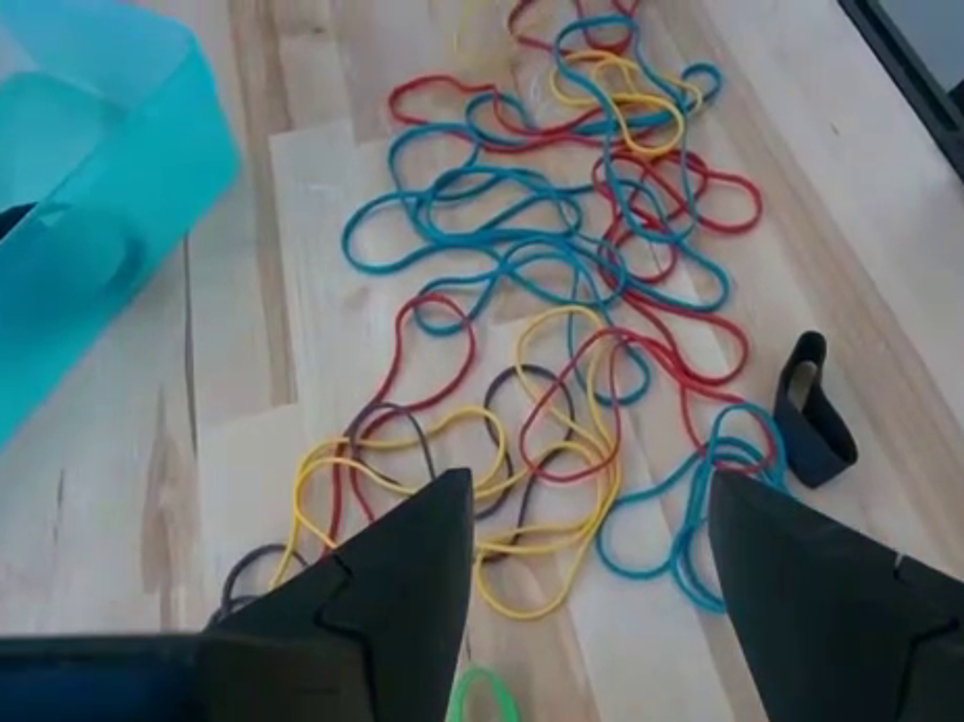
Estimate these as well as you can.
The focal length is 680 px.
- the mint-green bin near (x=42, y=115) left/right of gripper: left
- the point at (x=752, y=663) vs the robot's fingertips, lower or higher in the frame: lower
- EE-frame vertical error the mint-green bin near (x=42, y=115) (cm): up by 6.7
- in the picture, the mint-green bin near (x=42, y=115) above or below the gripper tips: above
